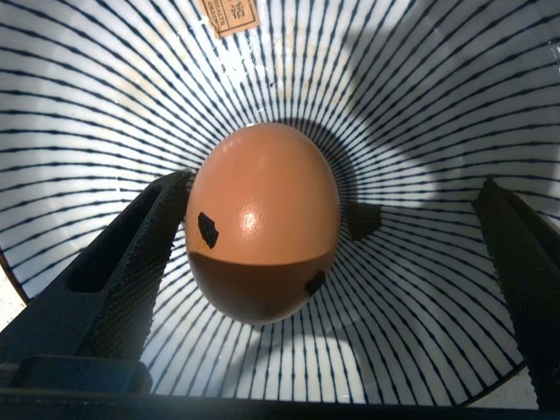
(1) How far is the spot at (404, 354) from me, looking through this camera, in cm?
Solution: 13.3 centimeters
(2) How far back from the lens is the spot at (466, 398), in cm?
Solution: 12.1 centimeters
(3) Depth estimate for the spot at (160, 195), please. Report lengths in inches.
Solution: 4.1 inches
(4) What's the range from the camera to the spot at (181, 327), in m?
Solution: 0.144 meters
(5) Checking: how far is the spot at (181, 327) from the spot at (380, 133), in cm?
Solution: 10.1 centimeters
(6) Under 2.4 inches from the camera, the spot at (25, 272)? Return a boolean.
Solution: false
